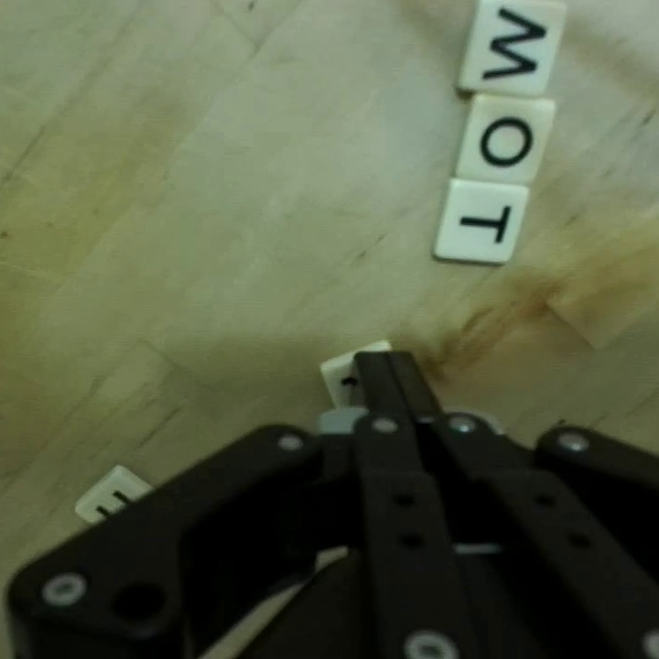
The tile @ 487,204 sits 0.156 metres from the camera.
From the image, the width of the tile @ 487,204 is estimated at 0.019 metres.
